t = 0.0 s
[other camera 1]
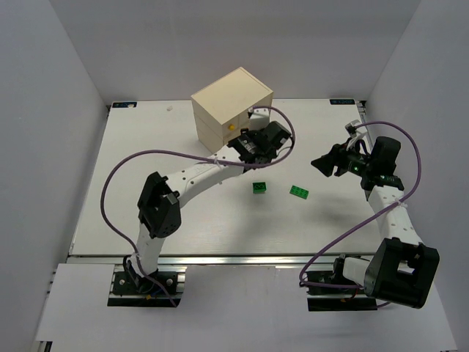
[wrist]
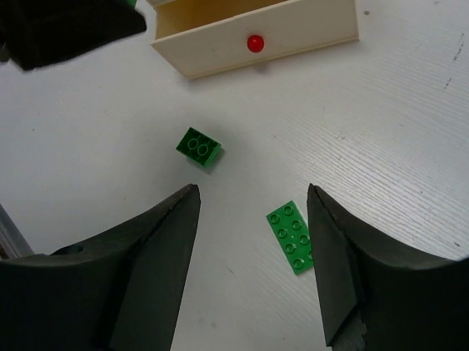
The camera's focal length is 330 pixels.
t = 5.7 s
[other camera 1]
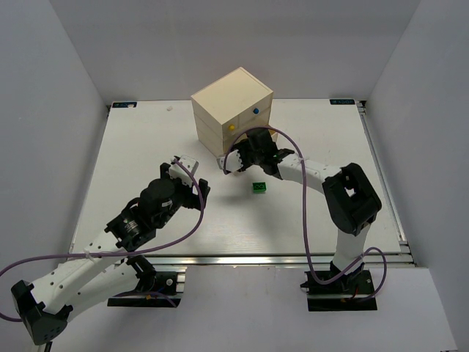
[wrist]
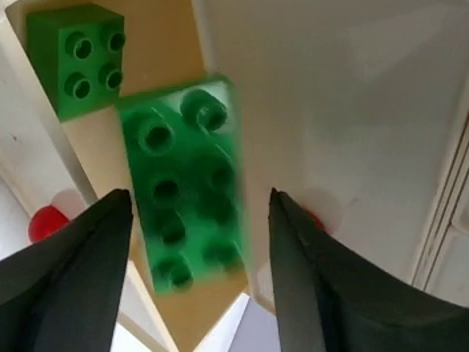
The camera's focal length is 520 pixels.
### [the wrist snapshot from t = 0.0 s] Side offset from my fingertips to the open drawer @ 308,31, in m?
Right by 0.050 m

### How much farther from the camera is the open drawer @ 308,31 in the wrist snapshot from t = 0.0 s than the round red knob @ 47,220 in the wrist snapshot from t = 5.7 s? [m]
0.160 m

